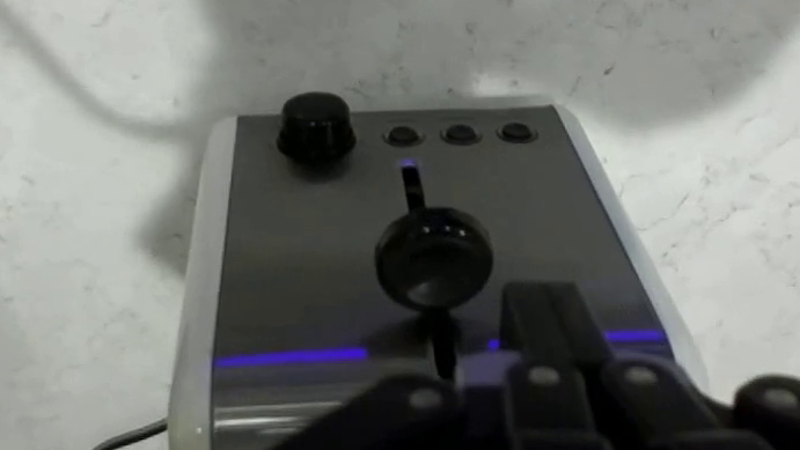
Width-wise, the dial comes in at 2.7 centimetres.
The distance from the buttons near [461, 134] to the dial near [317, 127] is 5.8 centimetres.
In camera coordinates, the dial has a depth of 30.3 centimetres.
